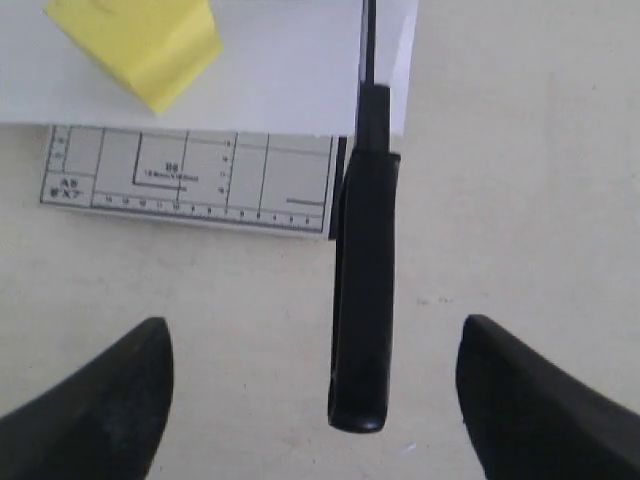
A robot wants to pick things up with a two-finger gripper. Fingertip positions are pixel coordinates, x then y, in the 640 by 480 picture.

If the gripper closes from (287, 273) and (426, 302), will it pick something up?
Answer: Yes

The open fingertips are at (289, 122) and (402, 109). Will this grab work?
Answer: No

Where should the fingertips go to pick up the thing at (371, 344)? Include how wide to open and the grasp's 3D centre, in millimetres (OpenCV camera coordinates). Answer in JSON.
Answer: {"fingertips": [[308, 218], [414, 231]], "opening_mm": 43, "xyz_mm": [17, 3, 199]}

